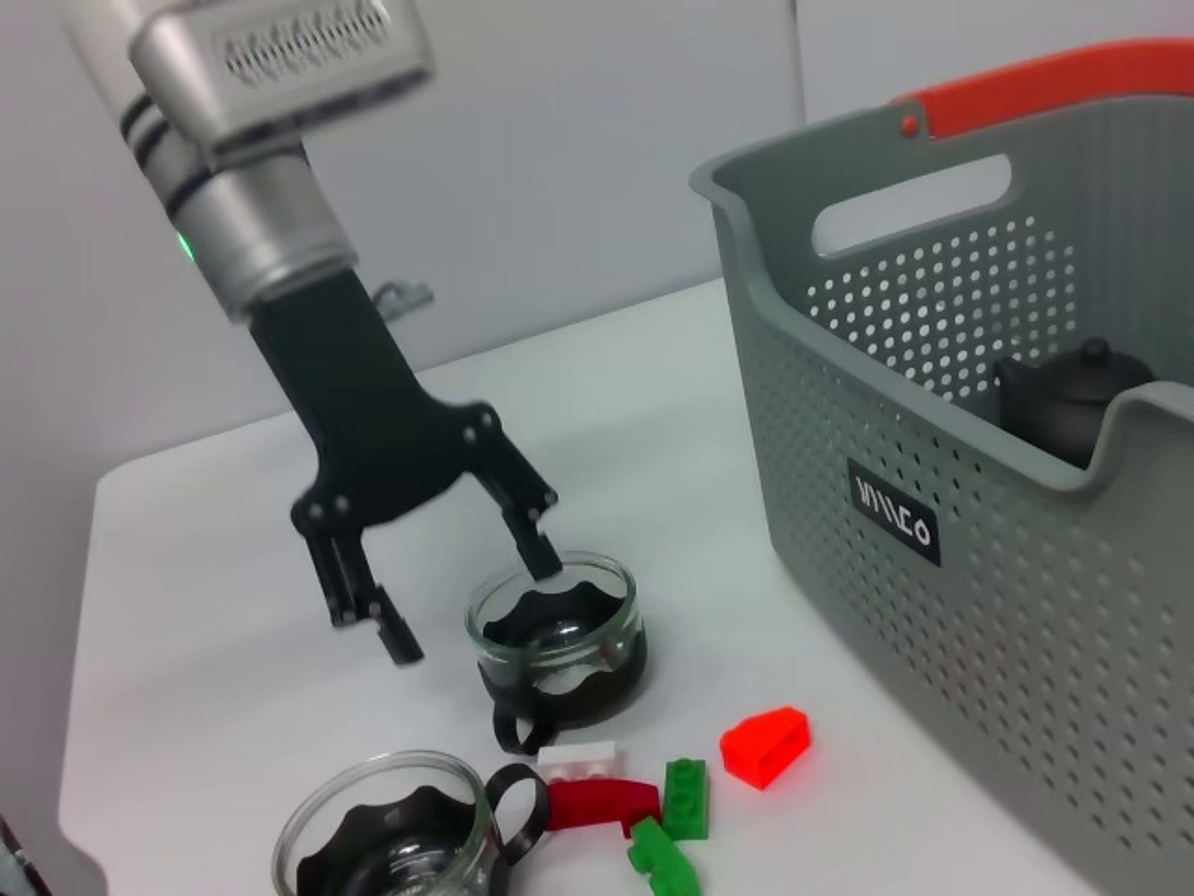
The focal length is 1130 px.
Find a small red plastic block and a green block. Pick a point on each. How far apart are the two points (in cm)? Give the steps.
Small red plastic block: at (760, 745), depth ≈ 44.9 cm
Green block: at (685, 794), depth ≈ 43.8 cm
Gap across the image ≈ 3.4 cm
Depth gap = 44.9 − 43.8 = 1.1 cm
Distance = √(gap across the image² + depth gap²) = √(3.4² + 1.1²) = 3.6 cm
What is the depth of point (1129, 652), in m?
0.309
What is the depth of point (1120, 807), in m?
0.338
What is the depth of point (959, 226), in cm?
57.2
